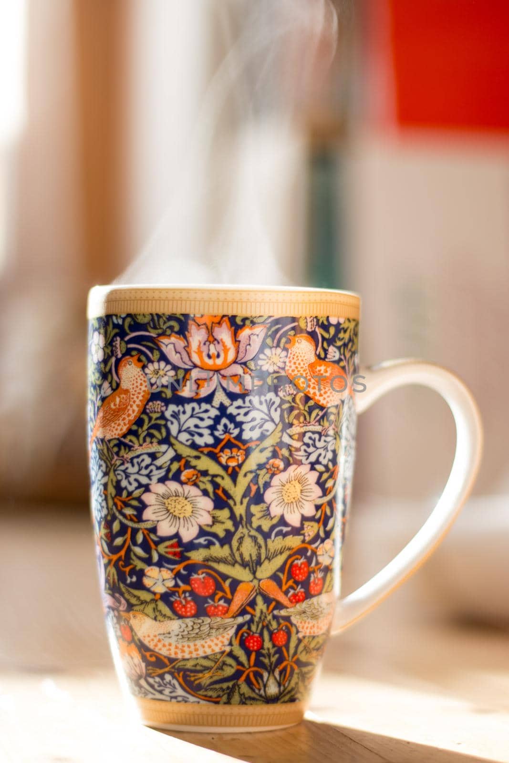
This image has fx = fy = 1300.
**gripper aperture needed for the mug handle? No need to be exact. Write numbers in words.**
forty-one millimetres

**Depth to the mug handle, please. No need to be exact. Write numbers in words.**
three hundred ninety-four millimetres

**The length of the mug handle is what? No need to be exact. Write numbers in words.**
eighty-six millimetres

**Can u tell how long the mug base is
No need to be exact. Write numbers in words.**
forty-six millimetres

